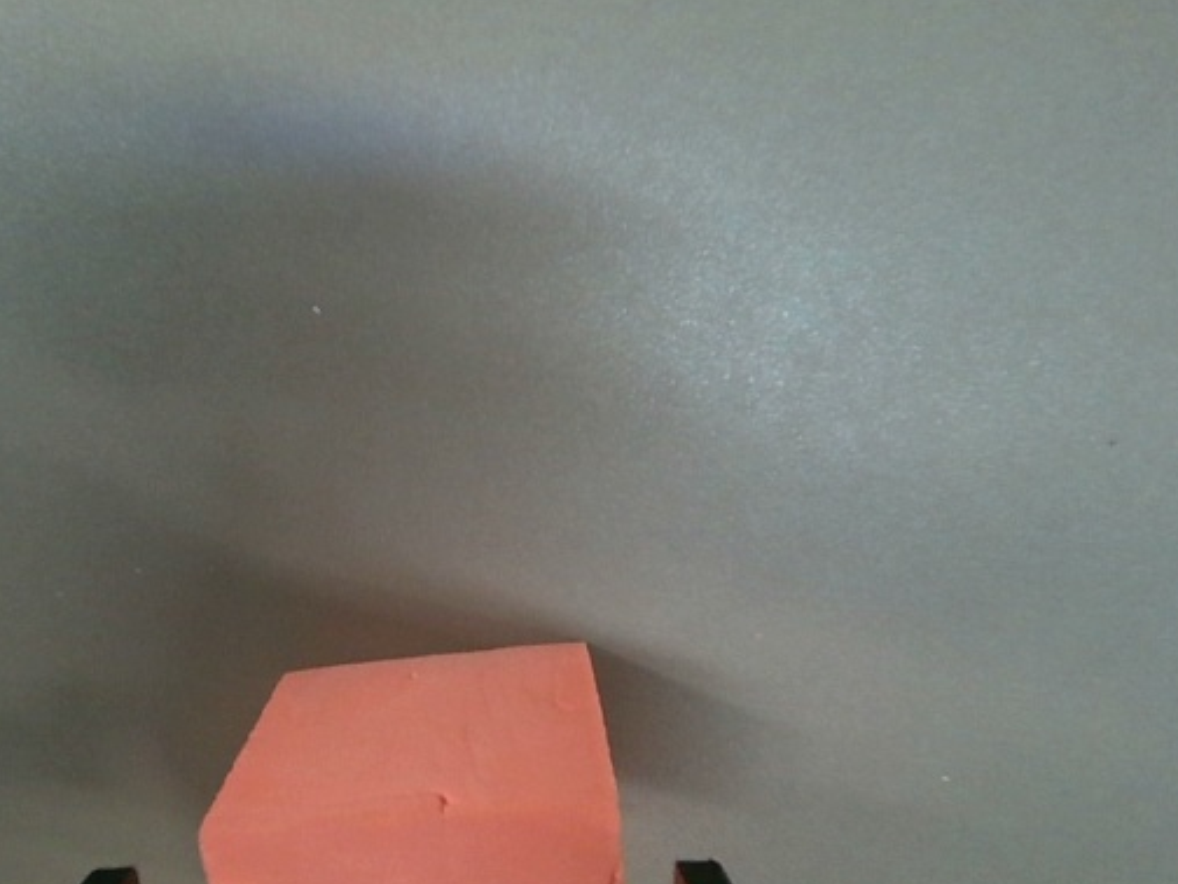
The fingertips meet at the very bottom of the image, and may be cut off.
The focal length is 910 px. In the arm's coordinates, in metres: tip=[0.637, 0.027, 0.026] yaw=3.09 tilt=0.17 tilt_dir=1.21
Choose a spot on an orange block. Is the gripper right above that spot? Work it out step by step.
Orange block: at (410, 836)
Going straight down, the gripper lands at: (411, 875)
Error right in the image ≈ 0.004 m
Error up in the image ≈ 0.027 m
Image right, in the arm's axes = (cos(yaw), sin(yaw)) = (cos(3.09), sin(3.09)) = (-0.999, 0.052)
Image up, in the arm's axes = (-sin(yaw), cos(yaw)) = (-0.052, -0.999)
Move = error right × image right + error up × image up = 0.004 × (-0.999, 0.052) + 0.027 × (-0.052, -0.999) = (-0.005, -0.027) m
Target = tip + move = (0.637, 0.027) + (-0.005, -0.027) = (0.632, 0.000) m
Length of the move = √((-0.005)² + (-0.027)²) = 0.027 m
Lined up (within 0.02 m)? 0.027 ≥ 0.02, so no
